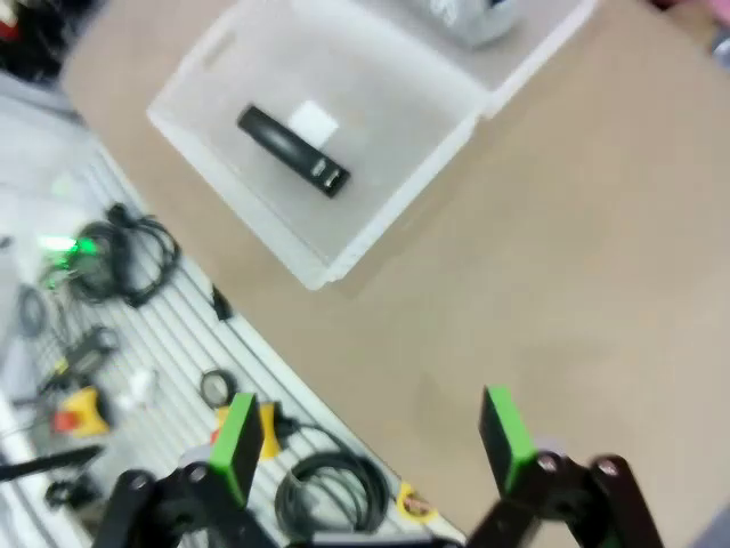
Please give distance of the surface at (368, 270) from the surface at (357, 363). Roughly is fine. -> 0.09 meters
The surface at (682, 123) — depth? Roughly is fine. -> 0.32 meters
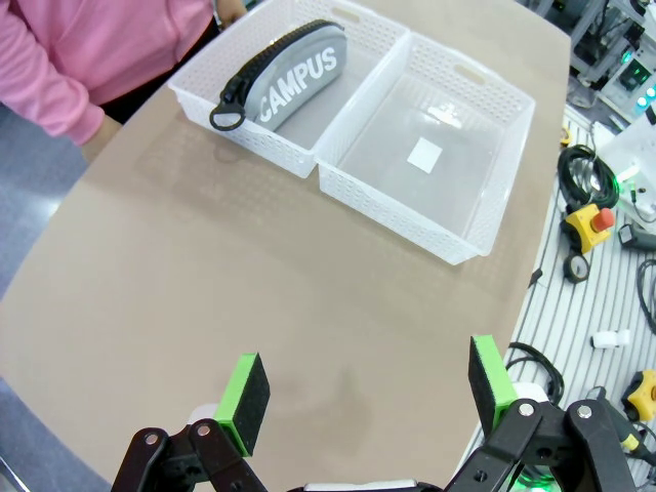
Please give distance of the surface at (476, 114) from the surface at (101, 56). Roughly is fine. -> 0.61 meters
The surface at (460, 294) — depth? Roughly is fine. -> 0.43 meters
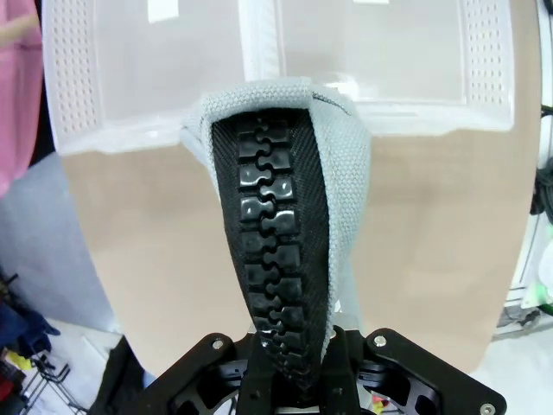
Please give distance of the surface at (243, 135) from the surface at (383, 143). Roughly is fine. -> 0.26 meters
The surface at (279, 330) — depth? Roughly is fine. -> 0.07 meters
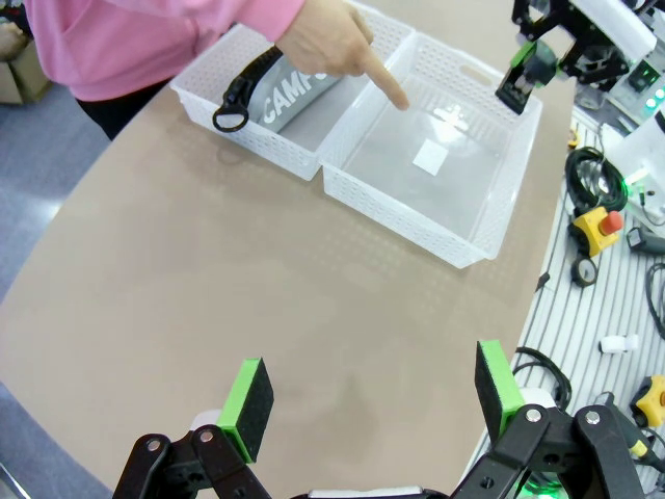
Please give distance of the surface at (117, 369) from the surface at (417, 465). Roughly is fine. -> 0.34 meters
The surface at (426, 256) — depth? Roughly is fine. -> 0.44 meters
